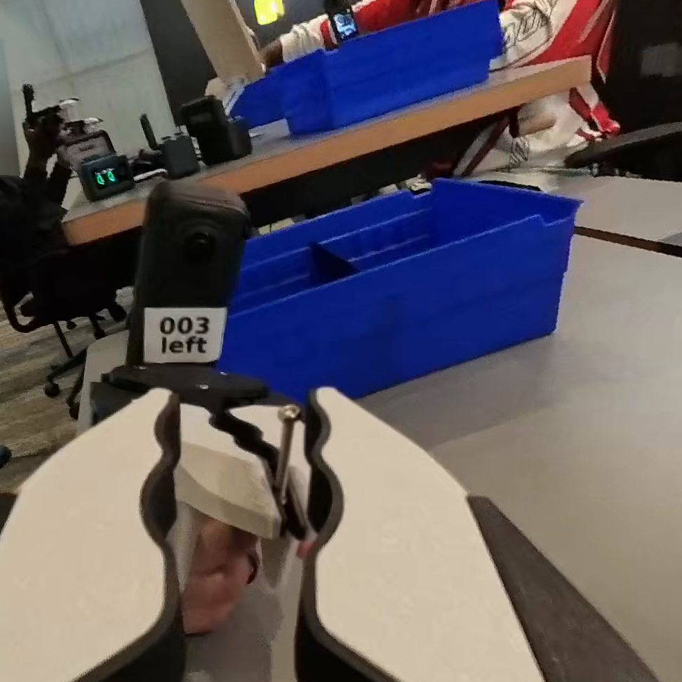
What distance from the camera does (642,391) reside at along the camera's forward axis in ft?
1.326

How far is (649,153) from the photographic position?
4.455ft

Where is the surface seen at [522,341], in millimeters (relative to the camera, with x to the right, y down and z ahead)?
(140, 7, 493)

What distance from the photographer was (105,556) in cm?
7.2

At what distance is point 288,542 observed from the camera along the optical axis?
0.602 ft

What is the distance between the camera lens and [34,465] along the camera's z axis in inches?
75.21

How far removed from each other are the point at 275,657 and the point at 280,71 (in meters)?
0.928

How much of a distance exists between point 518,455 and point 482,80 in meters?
0.786

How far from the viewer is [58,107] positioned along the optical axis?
1.512m

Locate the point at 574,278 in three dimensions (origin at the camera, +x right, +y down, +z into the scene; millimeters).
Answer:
(213, -50, 599)

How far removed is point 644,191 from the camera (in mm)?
809

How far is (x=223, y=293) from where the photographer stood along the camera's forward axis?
10.34 inches

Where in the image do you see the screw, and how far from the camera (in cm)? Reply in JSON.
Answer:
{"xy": [287, 449], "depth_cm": 14.9}
